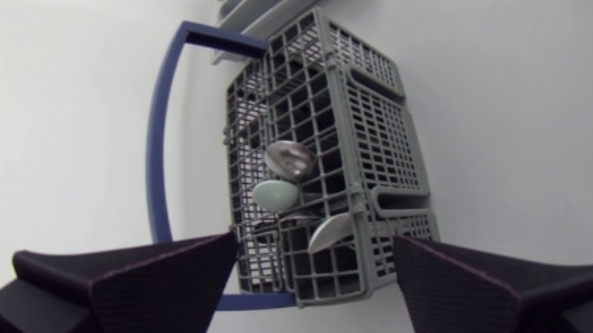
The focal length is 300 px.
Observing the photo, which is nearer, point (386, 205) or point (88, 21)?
point (386, 205)

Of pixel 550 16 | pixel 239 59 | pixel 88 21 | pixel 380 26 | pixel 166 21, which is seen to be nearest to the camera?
pixel 550 16

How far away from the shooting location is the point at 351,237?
0.18 meters

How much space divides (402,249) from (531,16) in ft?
0.83

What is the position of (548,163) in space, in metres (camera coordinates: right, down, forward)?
(0.195, -0.002, 0.172)

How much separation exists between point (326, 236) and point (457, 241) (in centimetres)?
13.6

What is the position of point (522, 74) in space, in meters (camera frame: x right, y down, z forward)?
(0.189, -0.079, 0.191)

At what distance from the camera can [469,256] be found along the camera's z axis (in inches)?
2.46

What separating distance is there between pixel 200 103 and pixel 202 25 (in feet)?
1.70

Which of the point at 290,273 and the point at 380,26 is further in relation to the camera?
the point at 380,26

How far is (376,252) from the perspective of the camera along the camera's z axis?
0.591 feet

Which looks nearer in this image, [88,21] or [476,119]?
[476,119]

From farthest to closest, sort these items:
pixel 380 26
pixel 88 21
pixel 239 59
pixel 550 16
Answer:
1. pixel 88 21
2. pixel 239 59
3. pixel 380 26
4. pixel 550 16

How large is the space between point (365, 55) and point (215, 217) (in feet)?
1.45

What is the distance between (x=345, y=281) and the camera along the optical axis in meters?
0.17

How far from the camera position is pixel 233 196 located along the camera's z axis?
0.915ft

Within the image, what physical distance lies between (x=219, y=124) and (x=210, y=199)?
0.16 m

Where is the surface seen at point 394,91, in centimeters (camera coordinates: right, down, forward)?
(9.3, -7.2, 26.9)

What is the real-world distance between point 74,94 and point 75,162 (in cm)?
17.6

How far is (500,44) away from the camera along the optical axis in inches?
8.11

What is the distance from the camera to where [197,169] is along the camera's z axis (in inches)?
26.59

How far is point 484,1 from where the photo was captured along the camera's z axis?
0.22m

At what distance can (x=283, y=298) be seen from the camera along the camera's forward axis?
0.20m
